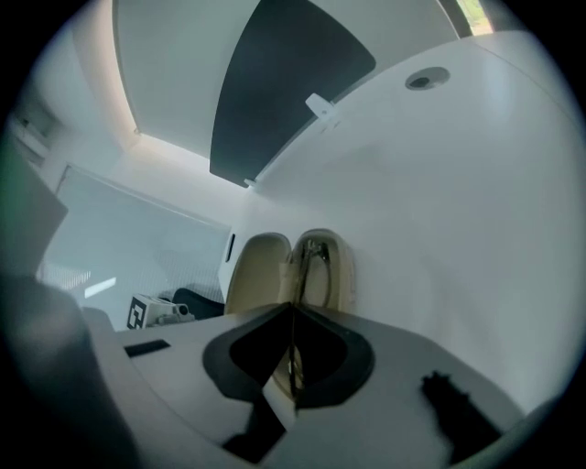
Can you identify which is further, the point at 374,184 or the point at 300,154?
the point at 300,154

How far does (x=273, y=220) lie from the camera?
1.050 feet

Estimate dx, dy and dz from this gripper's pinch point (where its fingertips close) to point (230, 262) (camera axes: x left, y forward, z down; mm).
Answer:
(297, 509, 80)

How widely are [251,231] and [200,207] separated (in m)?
0.66

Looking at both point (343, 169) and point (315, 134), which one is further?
point (315, 134)

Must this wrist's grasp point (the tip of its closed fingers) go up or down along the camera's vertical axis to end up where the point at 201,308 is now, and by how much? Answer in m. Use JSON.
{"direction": "down", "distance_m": 0.442}

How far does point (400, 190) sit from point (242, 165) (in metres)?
0.62

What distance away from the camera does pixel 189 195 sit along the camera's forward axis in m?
0.80

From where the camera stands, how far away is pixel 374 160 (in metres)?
0.13

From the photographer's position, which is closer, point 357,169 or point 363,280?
point 363,280

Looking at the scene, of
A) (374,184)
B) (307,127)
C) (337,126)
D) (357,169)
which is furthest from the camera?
(307,127)

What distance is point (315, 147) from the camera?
0.26 metres

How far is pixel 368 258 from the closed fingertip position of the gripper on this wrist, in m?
0.08

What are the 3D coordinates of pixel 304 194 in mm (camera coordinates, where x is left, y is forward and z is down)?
(-18, 238, -71)

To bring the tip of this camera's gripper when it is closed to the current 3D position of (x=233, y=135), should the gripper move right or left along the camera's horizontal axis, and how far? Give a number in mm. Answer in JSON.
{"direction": "left", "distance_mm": 197}

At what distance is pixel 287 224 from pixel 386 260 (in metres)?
0.19

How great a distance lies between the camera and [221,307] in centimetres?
83.7

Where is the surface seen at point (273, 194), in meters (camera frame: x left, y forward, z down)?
(0.059, 0.378, -0.113)

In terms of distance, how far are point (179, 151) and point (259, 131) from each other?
2.740 ft

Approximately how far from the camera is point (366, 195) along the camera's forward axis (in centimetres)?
13.1

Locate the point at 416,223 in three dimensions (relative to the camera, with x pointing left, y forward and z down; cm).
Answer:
(-9.3, 8.5, -0.9)

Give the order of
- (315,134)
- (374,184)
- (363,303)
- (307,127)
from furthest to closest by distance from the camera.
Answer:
(307,127) > (315,134) > (374,184) > (363,303)

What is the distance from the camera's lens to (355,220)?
13.4cm

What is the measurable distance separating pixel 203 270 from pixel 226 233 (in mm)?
312

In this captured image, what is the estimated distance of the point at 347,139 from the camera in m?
0.18

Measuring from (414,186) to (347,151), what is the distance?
0.12 metres

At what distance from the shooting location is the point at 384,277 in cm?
9.5
